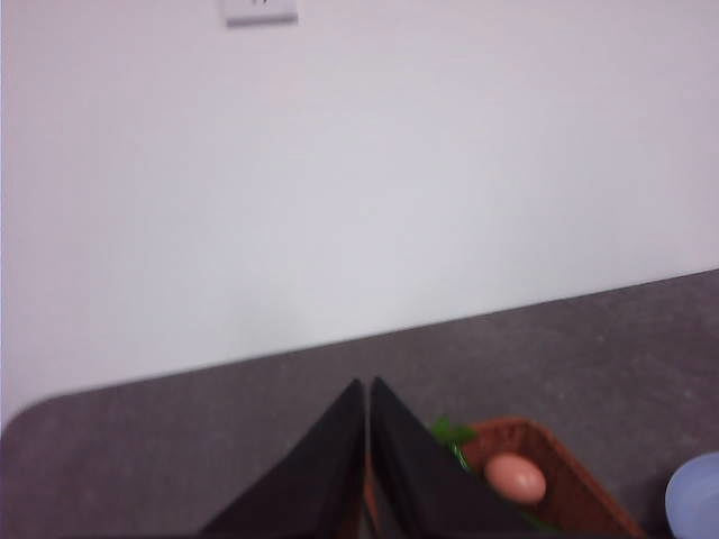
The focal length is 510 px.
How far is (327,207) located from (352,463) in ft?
2.130

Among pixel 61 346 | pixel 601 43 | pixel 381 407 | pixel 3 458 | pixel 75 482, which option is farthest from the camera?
pixel 601 43

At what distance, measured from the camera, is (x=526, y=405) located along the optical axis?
65.5 centimetres

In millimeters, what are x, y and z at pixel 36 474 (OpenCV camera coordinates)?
(-384, 237, 591)

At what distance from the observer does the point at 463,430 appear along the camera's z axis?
1.657 ft

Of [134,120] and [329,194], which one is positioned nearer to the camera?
[134,120]

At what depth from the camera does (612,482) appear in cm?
53.4

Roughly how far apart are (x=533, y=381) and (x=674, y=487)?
0.744ft

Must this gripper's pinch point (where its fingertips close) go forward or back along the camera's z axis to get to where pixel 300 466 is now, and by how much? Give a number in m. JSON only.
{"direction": "back", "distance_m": 0.040}

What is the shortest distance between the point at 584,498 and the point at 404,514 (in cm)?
45.2

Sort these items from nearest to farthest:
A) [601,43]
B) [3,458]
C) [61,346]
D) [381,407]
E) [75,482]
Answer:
[381,407] < [75,482] < [3,458] < [61,346] < [601,43]

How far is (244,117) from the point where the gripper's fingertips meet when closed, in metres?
0.600

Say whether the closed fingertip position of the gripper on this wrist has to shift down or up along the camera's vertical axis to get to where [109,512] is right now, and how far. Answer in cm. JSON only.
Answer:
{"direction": "down", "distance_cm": 22.5}

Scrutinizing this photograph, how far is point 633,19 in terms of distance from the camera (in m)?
0.752

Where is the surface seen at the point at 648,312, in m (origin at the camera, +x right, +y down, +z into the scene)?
(0.472, 0.072, 0.863)

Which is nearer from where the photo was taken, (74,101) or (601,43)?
(74,101)

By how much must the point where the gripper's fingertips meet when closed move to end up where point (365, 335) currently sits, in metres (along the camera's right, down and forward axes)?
(-0.005, 0.077, 0.713)

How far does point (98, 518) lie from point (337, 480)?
1.875 ft

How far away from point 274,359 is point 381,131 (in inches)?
14.88

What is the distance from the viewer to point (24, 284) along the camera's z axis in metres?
0.659

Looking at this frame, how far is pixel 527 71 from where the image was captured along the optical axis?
738 mm

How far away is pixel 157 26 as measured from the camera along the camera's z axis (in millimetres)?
596

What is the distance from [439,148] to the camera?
745 mm

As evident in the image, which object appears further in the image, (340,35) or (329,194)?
(329,194)

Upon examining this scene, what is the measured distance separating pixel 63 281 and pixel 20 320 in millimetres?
78

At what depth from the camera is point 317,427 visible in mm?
96

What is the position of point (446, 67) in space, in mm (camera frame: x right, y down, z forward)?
(108, -278, 703)
